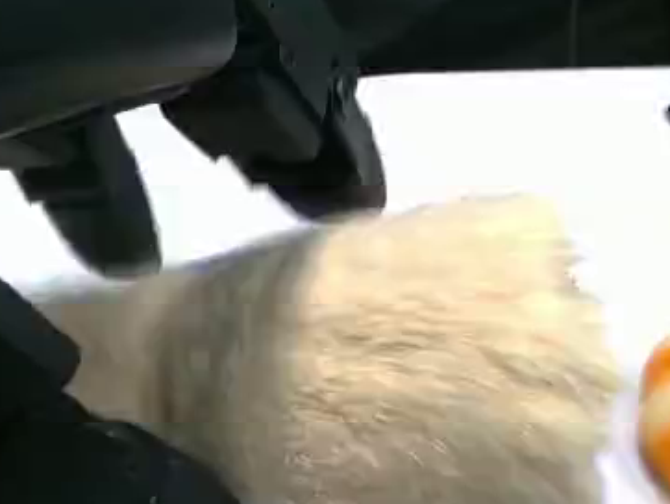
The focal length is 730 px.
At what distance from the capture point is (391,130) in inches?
18.39

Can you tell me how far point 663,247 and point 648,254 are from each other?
0.011 m

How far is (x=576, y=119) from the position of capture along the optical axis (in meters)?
0.480

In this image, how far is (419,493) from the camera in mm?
125

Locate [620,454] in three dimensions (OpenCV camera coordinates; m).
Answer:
(0.102, 0.073, 0.276)

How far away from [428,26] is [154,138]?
1.487 feet

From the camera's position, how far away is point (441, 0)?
80.4cm

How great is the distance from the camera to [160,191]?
411 millimetres

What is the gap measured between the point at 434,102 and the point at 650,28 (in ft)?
1.485

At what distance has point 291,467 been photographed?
125mm

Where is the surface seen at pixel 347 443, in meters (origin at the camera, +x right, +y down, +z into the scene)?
(0.002, 0.032, 0.123)

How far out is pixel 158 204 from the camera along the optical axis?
40.1 centimetres

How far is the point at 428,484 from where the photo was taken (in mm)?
125

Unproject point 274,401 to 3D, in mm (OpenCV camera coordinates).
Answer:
(-10, 26, 126)

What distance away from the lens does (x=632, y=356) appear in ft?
1.033
